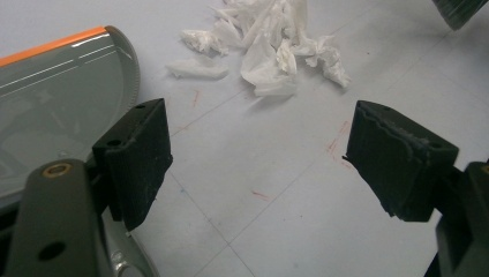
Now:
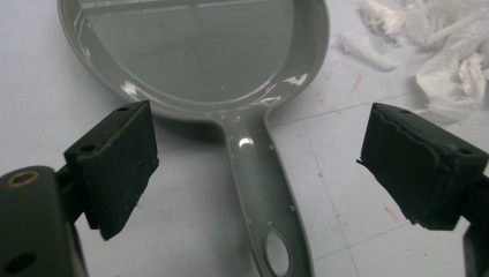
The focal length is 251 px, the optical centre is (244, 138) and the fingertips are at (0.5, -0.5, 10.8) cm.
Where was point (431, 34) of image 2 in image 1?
[244, 37]
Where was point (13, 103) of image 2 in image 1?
out of view
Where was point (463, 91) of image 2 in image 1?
[282, 71]
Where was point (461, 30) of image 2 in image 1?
[260, 27]
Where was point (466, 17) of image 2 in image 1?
[259, 17]
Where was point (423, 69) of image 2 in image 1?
[246, 66]
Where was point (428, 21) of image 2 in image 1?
[238, 29]
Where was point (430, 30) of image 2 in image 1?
[241, 35]
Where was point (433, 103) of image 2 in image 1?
[256, 89]
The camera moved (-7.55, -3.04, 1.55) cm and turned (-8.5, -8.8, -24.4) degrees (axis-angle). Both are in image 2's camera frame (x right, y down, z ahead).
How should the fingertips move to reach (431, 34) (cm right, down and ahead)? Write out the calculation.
In image 1: (244, 37)
Lens distortion: small
With the camera's turn undone = (244, 37) rotated by (8.5, 8.8, 24.4) degrees = (338, 7)
Shift in x = 338 - 431 = -93 px
Pixels from centre = 338 - 244 = 94 px
Depth = (focal length * move right - pixels from centre * move ahead) / shift = (251 * (-7.55) - 94 * 1.55) / (-93) = (-1895.05 - 145.7) / (-93) = -2040.75 / (-93) = 21.9 cm
Right of the camera ≈ 16.5 cm
Down from the camera ≈ -9.3 cm
Offset = (right, down, depth) - fingertips = (16.5, -9.3, 21.9) - (0.5, -0.5, 10.8) = (16.0, -8.8, 11.1) cm
Between the fingers? no
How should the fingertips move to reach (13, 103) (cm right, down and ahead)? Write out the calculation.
In image 1: out of view, so can't triangulate
Depth by eye ≈ 15.4 cm
Right of the camera = (x - centre x) * depth / focal length = (13 - 244) * 15.4 / 251 = -14.2 cm
Down from the camera = (y - centre y) * depth / focal length = (103 - 138) * 15.4 / 251 = -2.1 cm
Offset = (right, down, depth) - fingertips = (-14.2, -2.1, 15.4) - (0.5, -0.5, 10.8) = (-14.7, -1.6, 4.6) cm
Between the fingers? no
